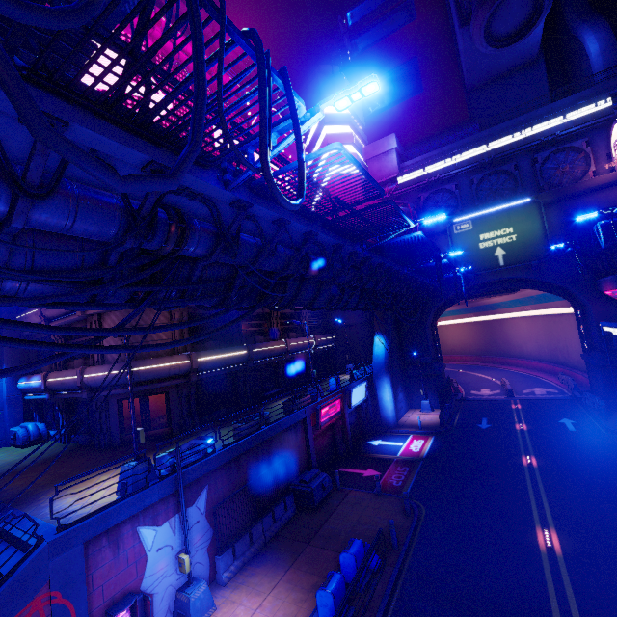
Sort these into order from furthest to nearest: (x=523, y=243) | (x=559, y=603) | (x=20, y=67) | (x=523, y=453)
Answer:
(x=523, y=243) > (x=523, y=453) > (x=559, y=603) > (x=20, y=67)

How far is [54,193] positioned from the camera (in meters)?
4.55

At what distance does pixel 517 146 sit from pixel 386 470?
3086 centimetres

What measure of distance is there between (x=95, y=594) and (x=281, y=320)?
866 inches

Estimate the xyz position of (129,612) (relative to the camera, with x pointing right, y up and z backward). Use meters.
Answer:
(-5.42, -9.21, -9.34)

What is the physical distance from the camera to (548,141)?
95.5 ft

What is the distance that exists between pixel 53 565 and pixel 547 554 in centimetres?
1607

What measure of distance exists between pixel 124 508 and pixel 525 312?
170ft

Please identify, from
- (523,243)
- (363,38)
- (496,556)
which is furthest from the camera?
(363,38)

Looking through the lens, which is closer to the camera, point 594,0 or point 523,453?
point 523,453

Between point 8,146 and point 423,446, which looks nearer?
point 8,146

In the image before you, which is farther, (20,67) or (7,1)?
(20,67)

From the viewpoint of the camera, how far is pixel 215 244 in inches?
284

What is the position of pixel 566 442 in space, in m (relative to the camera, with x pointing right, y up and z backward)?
(17.03, -8.82, -20.38)

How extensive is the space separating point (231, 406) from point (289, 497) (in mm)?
8337

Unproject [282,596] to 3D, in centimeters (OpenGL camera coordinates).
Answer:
(-91, -1026, -1100)

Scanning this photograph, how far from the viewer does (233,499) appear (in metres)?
13.7

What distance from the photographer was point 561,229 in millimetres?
26672

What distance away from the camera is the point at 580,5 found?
105ft

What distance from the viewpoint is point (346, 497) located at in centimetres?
1689

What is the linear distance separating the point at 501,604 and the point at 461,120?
151 feet

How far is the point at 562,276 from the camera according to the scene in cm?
2662

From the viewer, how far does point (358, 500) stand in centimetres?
1645
